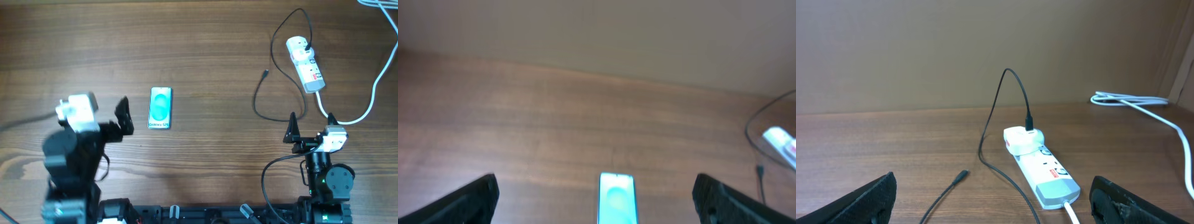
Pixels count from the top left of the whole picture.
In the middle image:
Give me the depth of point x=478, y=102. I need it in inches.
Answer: 19.3in
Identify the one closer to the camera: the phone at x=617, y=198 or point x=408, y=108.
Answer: the phone at x=617, y=198
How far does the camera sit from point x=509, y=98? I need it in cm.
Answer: 51.6cm
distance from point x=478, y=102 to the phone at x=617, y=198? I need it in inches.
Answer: 15.5in
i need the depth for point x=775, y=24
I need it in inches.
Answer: 21.1in
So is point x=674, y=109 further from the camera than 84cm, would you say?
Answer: nope
